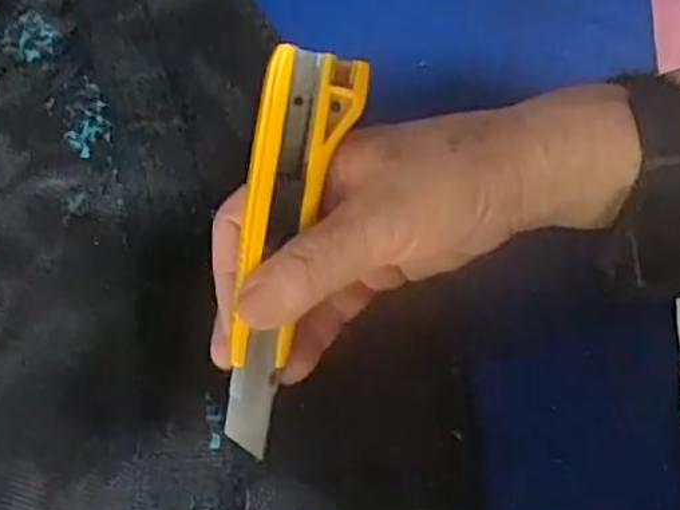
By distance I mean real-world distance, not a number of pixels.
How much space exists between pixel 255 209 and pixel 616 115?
151 millimetres

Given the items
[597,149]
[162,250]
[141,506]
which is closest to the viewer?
[141,506]

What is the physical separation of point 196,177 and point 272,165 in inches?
3.42

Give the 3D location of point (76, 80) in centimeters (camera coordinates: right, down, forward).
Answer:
(-13.9, -9.2, 40.3)

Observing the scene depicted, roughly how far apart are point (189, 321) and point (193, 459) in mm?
64

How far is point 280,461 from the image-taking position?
1.029 ft

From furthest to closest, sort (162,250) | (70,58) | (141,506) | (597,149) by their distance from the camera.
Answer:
(70,58) > (162,250) > (597,149) > (141,506)

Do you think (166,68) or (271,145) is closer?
(271,145)

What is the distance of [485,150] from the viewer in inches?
11.94

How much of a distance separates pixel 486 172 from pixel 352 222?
55mm

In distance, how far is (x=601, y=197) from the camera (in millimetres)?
336

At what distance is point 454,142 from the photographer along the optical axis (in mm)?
299

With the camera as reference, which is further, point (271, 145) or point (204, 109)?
point (204, 109)

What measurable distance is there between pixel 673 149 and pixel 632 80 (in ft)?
0.107

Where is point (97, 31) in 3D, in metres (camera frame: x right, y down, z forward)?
(-0.134, -0.123, 0.420)

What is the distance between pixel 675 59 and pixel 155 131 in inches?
43.93

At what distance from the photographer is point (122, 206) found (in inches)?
14.69

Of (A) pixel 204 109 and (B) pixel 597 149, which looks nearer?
(B) pixel 597 149

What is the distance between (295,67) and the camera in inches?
11.87

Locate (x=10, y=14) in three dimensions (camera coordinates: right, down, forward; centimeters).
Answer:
(-19.0, -13.9, 43.4)

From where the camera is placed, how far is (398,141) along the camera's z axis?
1.010ft

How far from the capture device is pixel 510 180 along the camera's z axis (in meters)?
0.307

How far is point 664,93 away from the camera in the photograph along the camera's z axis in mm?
333
